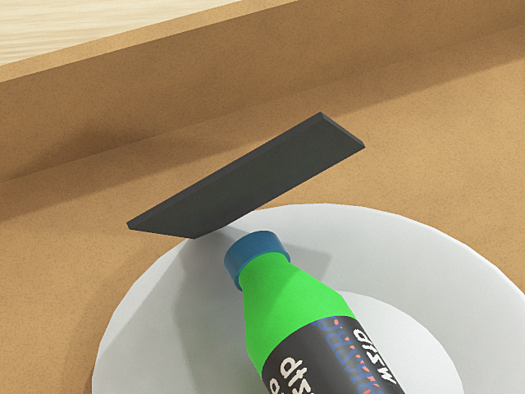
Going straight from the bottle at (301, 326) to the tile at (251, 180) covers 73 mm.
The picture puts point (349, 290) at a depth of 593 mm.
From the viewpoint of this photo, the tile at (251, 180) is 534 mm away.
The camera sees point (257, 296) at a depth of 532 mm.
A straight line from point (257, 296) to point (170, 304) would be 61 mm long.
